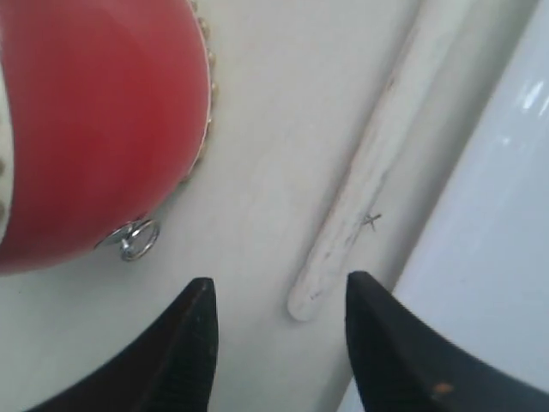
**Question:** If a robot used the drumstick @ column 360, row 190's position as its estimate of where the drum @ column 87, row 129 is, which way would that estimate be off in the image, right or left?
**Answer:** Right

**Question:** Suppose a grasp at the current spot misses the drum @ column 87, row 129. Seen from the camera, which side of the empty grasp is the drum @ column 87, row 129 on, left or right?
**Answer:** Left

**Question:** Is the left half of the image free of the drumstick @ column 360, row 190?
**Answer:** Yes

